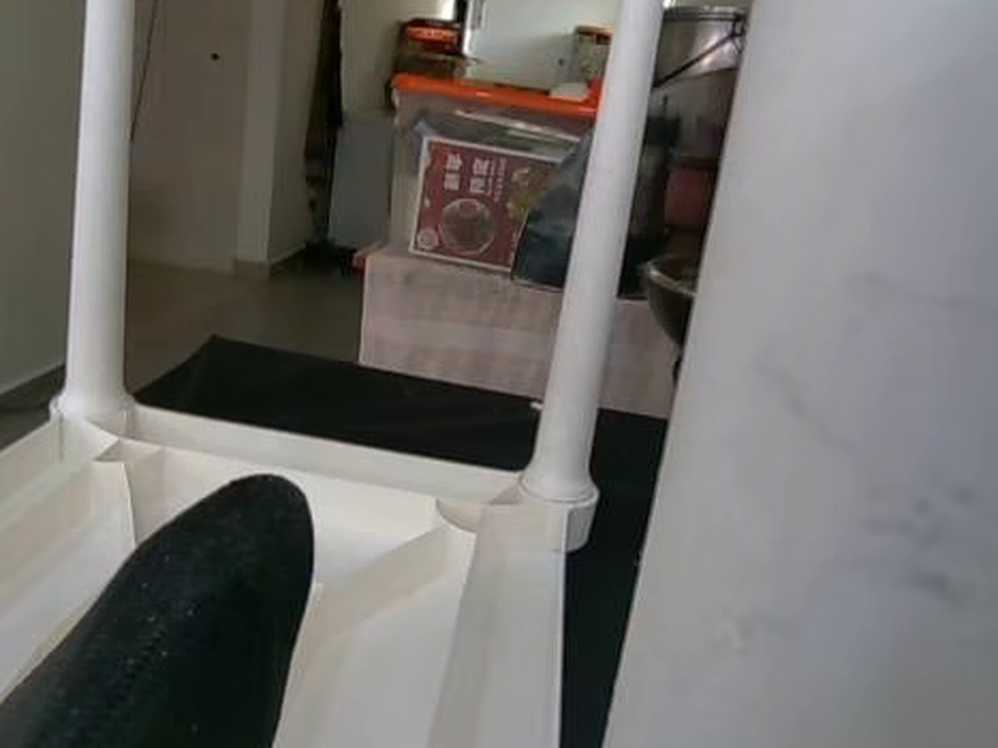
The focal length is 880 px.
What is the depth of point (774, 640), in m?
0.112
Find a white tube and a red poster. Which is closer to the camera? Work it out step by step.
White tube: at (95, 387), depth ≈ 58.1 cm
Red poster: at (479, 191), depth ≈ 133.6 cm
Comparison: 58.1 < 133.6
Closer to the camera: white tube
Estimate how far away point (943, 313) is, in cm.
9.9
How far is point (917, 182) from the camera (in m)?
0.100
